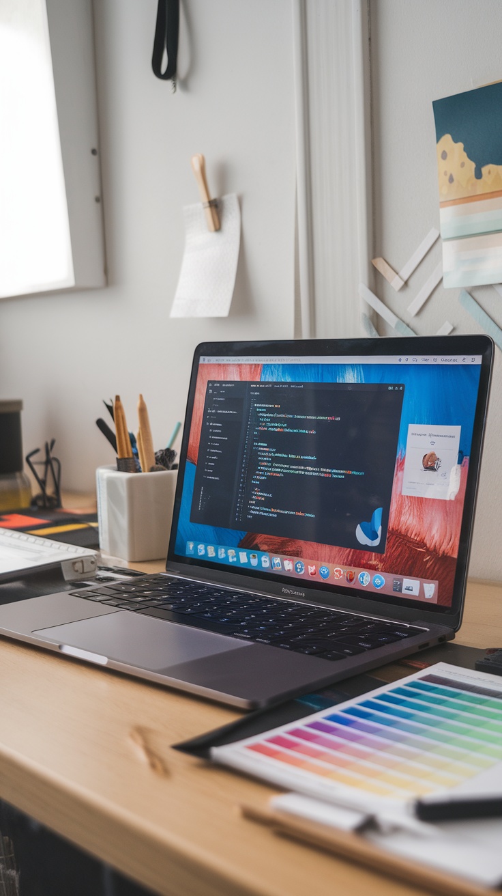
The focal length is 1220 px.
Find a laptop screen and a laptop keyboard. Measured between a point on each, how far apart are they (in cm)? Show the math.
Laptop screen: at (331, 466), depth ≈ 99.3 cm
Laptop keyboard: at (252, 616), depth ≈ 93.9 cm
Offset across the image ≈ 13.2 cm
Depth offset = 99.3 - 93.9 = 5.4 cm
Distance = √(offset across the image² + depth offset²) = √(13.2² + 5.4²) = 14.3 cm
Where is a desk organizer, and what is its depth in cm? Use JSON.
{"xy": [135, 513], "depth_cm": 116.8}
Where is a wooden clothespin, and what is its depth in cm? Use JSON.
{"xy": [205, 192], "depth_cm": 127.8}
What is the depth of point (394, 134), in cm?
111.6
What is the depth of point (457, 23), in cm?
106.0
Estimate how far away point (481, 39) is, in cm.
104.5
